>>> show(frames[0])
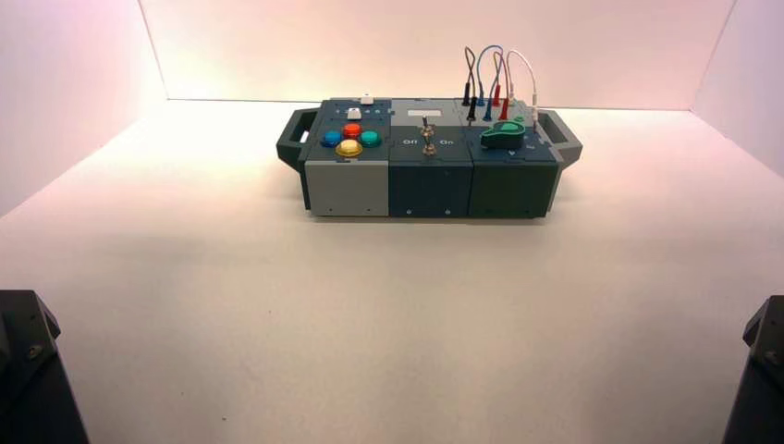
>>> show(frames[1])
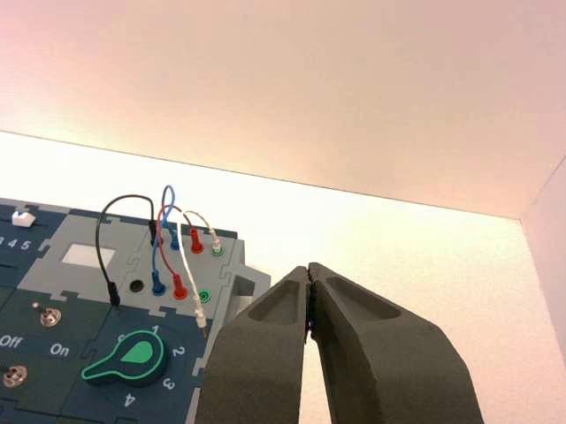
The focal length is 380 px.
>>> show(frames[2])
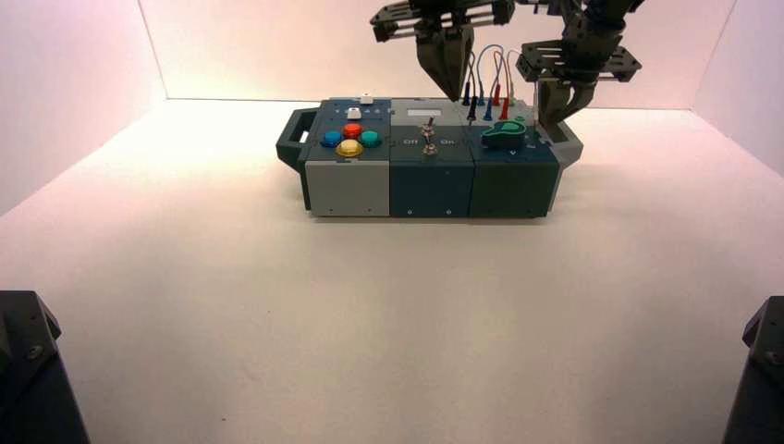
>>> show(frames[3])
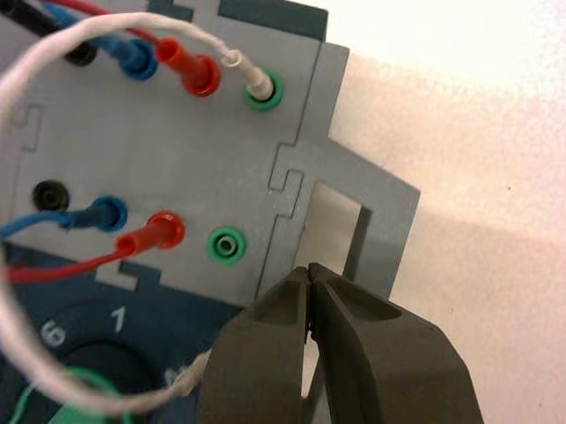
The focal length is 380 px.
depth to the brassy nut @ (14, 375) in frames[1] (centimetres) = 31.5
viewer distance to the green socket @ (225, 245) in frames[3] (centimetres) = 13.8
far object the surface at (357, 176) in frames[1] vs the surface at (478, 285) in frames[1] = surface at (357, 176) in frames[1]
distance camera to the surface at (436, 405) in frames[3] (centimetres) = 7.0
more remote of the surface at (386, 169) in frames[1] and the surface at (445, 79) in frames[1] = surface at (386, 169) in frames[1]
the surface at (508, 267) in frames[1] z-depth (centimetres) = 52.1
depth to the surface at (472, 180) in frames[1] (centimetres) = 55.2
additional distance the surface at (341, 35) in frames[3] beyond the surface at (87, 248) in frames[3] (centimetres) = 7.0
